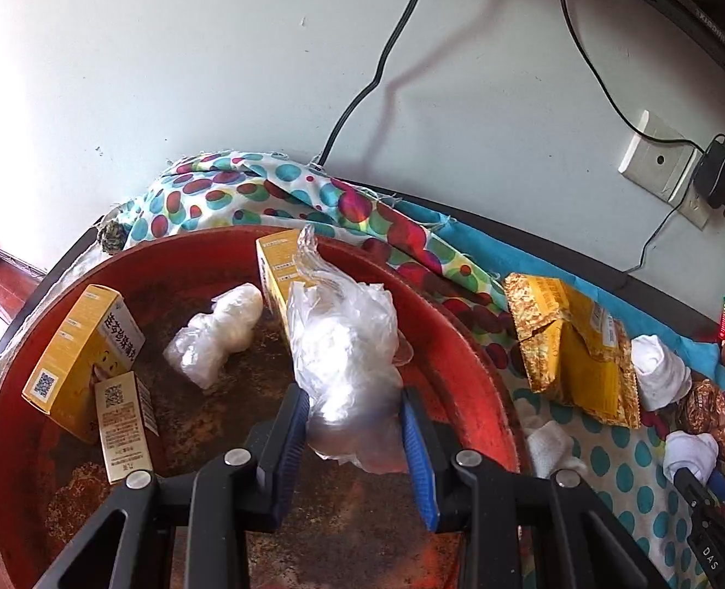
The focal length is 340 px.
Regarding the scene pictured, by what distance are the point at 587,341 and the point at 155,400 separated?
1.012 feet

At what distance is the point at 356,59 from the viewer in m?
0.27

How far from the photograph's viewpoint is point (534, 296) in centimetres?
23.1

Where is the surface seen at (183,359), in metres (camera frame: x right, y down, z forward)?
(-0.094, 0.034, 0.157)

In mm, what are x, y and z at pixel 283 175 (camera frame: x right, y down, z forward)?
(-71, -109, 288)

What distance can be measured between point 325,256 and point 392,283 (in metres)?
0.05

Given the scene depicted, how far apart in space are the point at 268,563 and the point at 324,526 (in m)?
0.04

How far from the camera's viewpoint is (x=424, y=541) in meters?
0.14

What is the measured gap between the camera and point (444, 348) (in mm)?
206

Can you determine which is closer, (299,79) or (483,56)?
(483,56)

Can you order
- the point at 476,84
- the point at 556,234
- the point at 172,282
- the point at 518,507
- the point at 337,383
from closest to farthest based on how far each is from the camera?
1. the point at 518,507
2. the point at 337,383
3. the point at 172,282
4. the point at 476,84
5. the point at 556,234

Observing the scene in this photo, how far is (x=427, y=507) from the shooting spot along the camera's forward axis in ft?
0.22

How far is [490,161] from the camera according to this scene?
1.048ft

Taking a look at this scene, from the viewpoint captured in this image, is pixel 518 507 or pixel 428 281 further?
pixel 428 281

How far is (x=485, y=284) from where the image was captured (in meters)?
0.26

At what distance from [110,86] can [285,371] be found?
488mm

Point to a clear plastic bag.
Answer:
(341, 353)

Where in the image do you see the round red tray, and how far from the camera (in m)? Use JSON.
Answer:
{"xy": [473, 363], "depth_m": 0.187}

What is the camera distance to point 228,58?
28.6 centimetres
